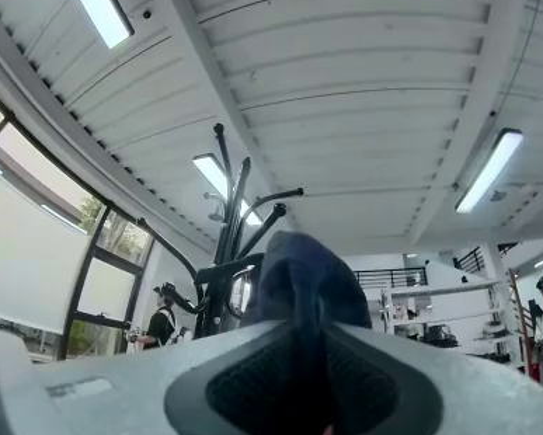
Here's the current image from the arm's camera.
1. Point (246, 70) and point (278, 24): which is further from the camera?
point (246, 70)
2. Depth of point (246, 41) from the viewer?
115 cm
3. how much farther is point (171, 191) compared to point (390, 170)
92 cm
